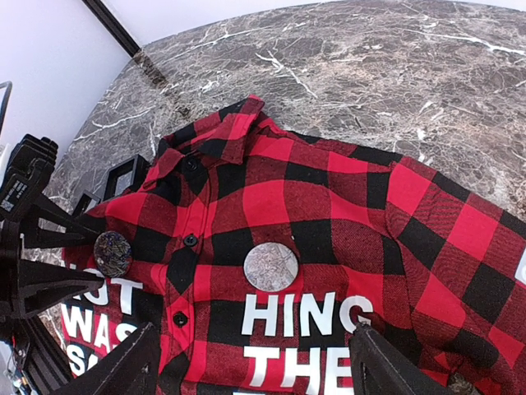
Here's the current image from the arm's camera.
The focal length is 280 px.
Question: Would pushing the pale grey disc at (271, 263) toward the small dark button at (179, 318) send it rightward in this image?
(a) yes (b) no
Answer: b

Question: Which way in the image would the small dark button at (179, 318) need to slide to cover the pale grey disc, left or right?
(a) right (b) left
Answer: a

